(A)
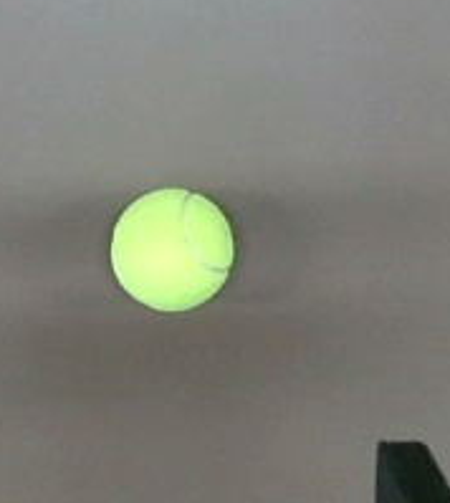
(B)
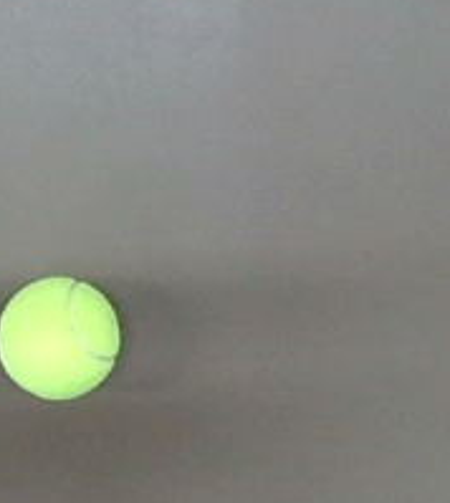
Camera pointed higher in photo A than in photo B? no
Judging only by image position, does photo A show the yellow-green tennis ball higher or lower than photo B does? higher
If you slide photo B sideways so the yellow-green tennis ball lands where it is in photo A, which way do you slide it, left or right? right
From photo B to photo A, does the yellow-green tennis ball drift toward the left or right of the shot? right
